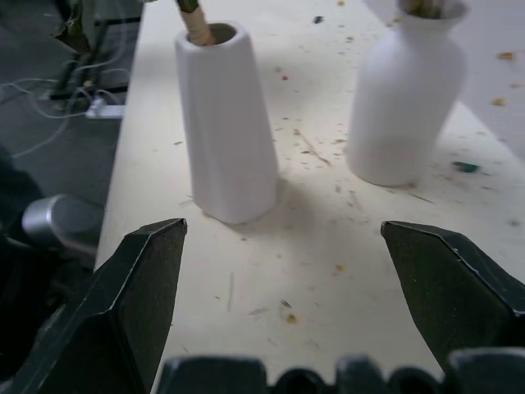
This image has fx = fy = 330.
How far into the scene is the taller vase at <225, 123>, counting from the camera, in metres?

0.191

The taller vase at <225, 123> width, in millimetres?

54

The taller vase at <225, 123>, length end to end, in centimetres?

13.4

